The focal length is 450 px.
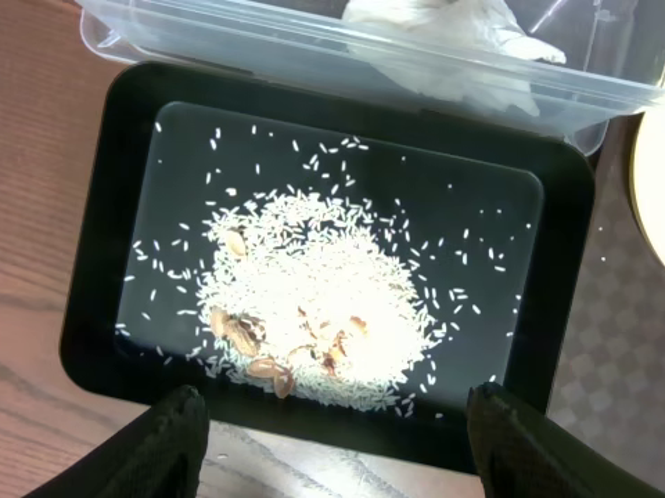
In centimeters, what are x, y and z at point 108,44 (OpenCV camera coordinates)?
(-14.1, -12.8, 28.0)

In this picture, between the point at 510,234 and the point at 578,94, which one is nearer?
the point at 578,94

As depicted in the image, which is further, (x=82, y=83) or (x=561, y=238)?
(x=82, y=83)

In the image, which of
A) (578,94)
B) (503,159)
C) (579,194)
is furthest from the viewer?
(503,159)

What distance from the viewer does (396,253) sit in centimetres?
28.0

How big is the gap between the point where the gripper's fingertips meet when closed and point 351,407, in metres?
0.197

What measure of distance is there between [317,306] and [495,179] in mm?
135

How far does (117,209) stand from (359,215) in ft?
0.483

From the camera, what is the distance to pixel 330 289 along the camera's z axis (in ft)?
0.910

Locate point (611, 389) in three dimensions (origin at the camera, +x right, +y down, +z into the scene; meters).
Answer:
(0.174, 0.088, 0.278)

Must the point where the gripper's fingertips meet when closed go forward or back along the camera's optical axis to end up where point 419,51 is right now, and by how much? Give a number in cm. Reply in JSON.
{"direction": "forward", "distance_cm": 9.0}

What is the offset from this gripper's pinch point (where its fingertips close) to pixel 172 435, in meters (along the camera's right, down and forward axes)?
(-0.027, -0.002, -0.018)

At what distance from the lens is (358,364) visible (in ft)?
0.916

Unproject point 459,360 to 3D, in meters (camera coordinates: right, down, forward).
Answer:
(0.079, 0.070, 0.281)

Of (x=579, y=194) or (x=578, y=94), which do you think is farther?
(x=579, y=194)

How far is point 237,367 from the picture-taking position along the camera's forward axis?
0.932ft

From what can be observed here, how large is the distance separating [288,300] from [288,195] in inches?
2.58

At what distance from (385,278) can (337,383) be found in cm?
7.2

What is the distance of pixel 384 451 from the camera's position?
0.844ft

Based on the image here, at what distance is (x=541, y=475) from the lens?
0.065 m

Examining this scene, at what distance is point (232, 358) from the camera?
28.4 cm

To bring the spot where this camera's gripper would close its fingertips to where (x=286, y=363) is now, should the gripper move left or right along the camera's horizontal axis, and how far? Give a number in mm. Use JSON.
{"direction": "left", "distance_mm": 28}

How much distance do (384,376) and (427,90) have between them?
0.171m

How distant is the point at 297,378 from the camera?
0.920 ft

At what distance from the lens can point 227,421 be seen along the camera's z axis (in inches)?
10.19

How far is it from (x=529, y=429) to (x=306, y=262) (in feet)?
0.707

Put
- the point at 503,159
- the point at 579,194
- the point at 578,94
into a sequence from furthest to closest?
the point at 503,159 → the point at 579,194 → the point at 578,94
